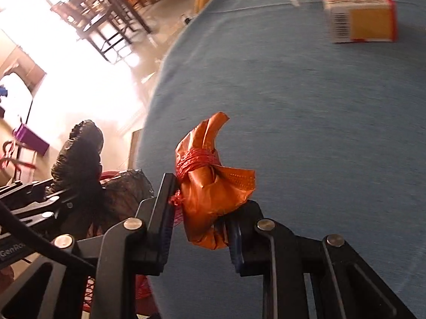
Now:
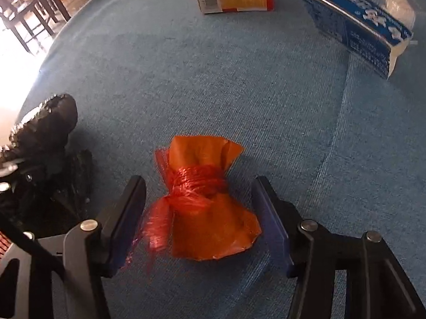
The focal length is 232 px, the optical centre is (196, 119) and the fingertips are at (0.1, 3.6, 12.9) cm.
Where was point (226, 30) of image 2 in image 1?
[361, 63]
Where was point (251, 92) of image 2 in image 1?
[397, 132]
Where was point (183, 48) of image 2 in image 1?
[327, 81]
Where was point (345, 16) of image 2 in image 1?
out of view
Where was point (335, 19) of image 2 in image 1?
out of view
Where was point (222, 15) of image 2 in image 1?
[353, 45]
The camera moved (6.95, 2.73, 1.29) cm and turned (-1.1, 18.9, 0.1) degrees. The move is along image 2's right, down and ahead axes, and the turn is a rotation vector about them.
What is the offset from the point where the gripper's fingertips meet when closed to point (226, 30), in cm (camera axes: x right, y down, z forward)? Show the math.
Match in image 1: (361, 63)
Lens distortion: too large to triangulate
Depth: about 21.7 cm
Right of the camera: about 3.0 cm
Down from the camera: about -8.9 cm
Offset = (right, down, depth) - fingertips = (3.0, -8.9, 21.7) - (0.1, 3.6, 12.9) = (2.9, -12.5, 8.8) cm
Between the fingers? no
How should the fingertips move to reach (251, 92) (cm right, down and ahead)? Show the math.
Match in image 1: (397, 132)
Lens distortion: too large to triangulate
Depth: about 16.8 cm
Right of the camera = (x - centre x) * depth / focal length = (251 - 196) * 16.8 / 232 = 4.0 cm
Down from the camera = (y - centre y) * depth / focal length = (92 - 119) * 16.8 / 232 = -2.0 cm
Offset = (right, down, depth) - fingertips = (4.0, -2.0, 16.8) - (0.1, 3.6, 12.9) = (3.9, -5.6, 3.9) cm
Between the fingers? no
